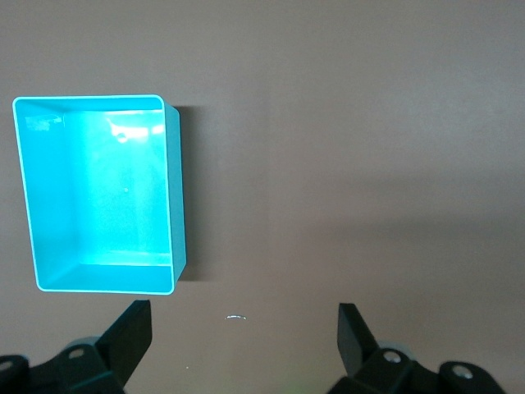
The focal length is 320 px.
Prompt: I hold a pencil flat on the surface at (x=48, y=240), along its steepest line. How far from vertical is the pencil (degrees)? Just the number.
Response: 6

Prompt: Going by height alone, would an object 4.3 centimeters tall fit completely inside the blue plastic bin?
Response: Yes.

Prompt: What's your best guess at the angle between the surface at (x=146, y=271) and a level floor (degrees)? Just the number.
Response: 85

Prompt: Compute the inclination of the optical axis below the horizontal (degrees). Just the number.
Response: 80

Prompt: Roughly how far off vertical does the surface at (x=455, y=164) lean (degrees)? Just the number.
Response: 90

